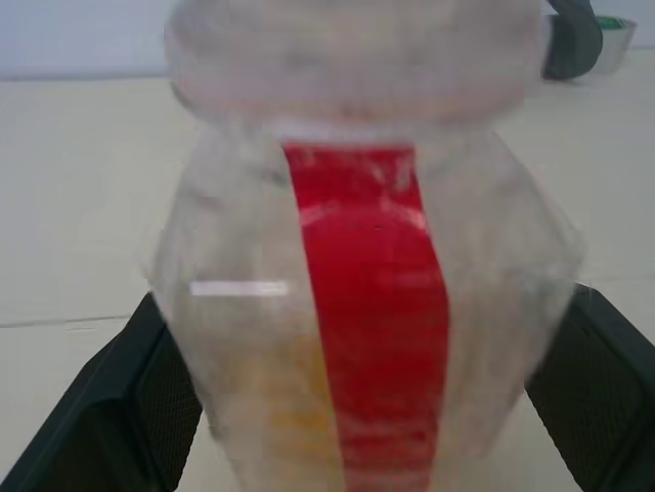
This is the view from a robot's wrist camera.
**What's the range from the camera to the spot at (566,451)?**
7.2 cm

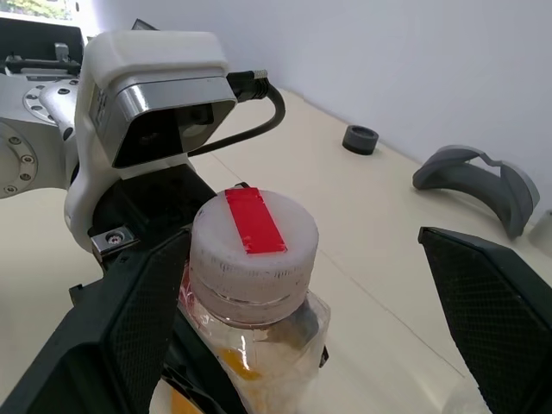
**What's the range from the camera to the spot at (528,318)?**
6.2 cm

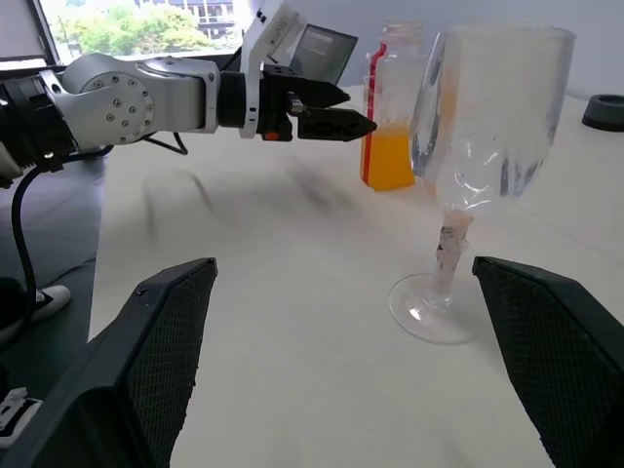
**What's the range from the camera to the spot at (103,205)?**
40.4 cm

